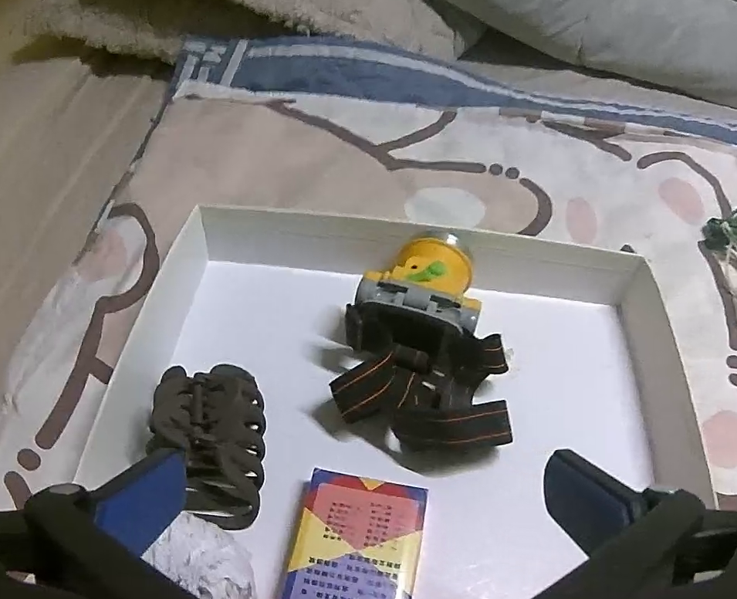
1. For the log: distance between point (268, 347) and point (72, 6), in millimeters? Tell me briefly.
Between point (268, 347) and point (72, 6), the distance is 516 mm.
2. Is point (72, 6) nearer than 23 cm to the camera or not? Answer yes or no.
No
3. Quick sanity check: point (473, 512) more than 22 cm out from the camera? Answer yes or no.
Yes
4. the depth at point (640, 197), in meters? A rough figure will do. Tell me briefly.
Point (640, 197) lies at roughly 0.46 m from the camera.
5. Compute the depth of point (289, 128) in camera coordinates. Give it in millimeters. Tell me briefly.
The distance from the camera to point (289, 128) is 502 mm.
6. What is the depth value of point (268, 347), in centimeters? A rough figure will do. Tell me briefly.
Seen from the camera, point (268, 347) lies at a depth of 36 cm.
